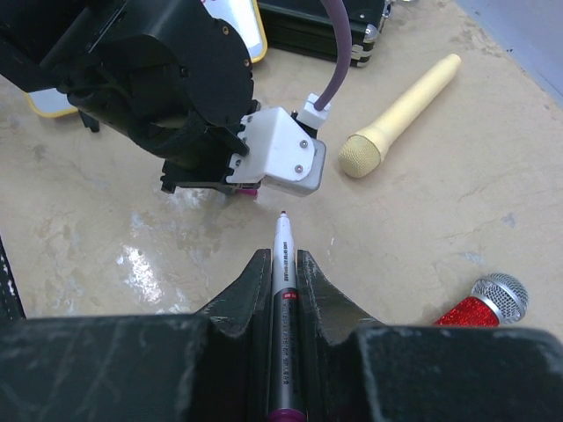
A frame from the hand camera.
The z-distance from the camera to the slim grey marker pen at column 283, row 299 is 12 centimetres.
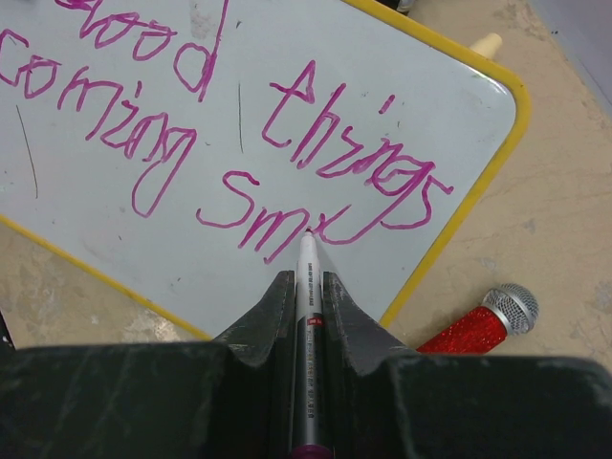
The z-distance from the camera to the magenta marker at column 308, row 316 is 12 centimetres.
